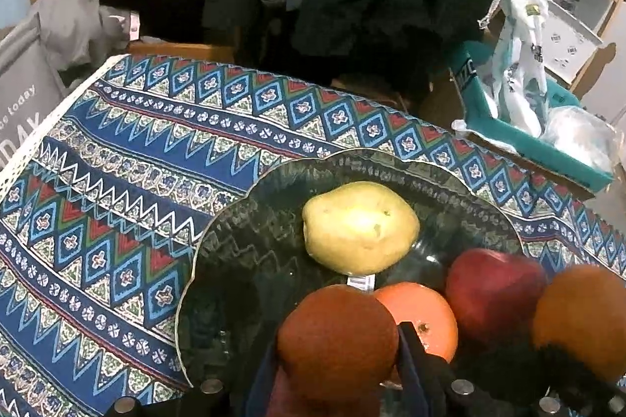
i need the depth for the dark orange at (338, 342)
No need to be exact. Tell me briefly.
The dark orange at (338, 342) sits about 4 inches away.

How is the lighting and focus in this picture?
The light is uneven, with a dark background, and the image is a little soft and grainy.

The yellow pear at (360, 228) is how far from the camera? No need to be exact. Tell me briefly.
Looks like 7 inches.

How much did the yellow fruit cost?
Can't tell from the photo

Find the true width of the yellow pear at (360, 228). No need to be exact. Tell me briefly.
It's about 3 inches across.

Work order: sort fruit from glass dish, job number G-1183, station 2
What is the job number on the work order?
G-1183

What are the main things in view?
Fruit, a dark glass dish, a patterned cloth, a teal bin and bags

